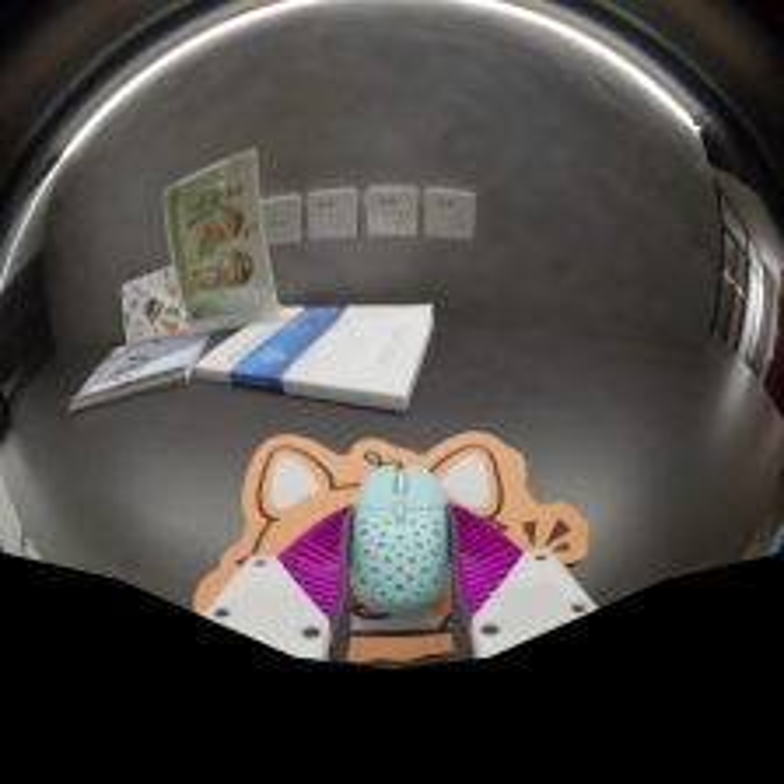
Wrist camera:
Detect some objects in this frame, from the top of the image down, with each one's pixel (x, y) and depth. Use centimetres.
1. white wall socket: [393, 211]; 46.8 cm
2. white wall socket: [330, 215]; 46.8 cm
3. white wall socket: [449, 215]; 47.1 cm
4. white wall socket: [281, 218]; 46.5 cm
5. white patterned card: [152, 306]; 49.5 cm
6. white and blue book: [369, 355]; 37.2 cm
7. orange cartoon mouse pad: [292, 484]; 23.3 cm

